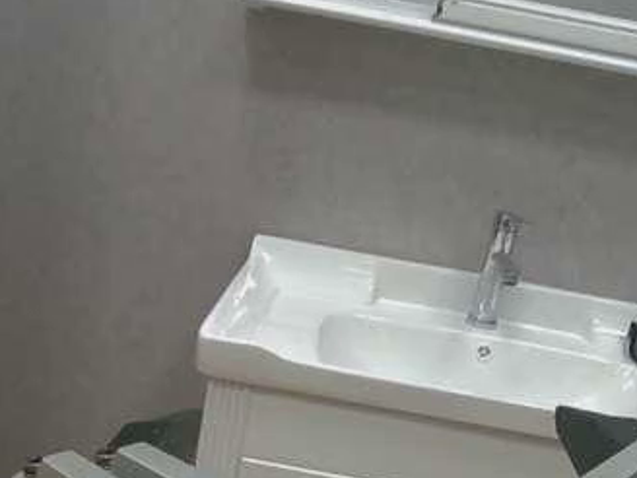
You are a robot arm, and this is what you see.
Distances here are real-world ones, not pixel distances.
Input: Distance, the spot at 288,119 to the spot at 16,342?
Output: 0.63 m
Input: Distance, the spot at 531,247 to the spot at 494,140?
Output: 0.19 m
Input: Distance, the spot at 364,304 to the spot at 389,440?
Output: 0.39 m
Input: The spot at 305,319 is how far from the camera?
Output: 1.12 m
